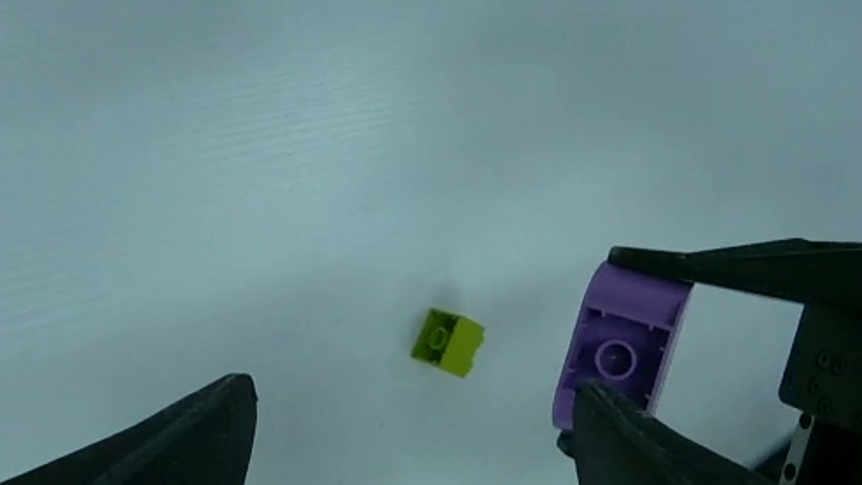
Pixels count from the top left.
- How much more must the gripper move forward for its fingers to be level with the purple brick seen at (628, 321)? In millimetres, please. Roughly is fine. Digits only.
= 59
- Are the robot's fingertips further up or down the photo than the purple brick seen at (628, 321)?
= down
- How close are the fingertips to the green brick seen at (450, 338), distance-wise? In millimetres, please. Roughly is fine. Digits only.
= 225
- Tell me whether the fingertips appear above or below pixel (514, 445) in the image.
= above
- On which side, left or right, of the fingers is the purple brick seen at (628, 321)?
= right
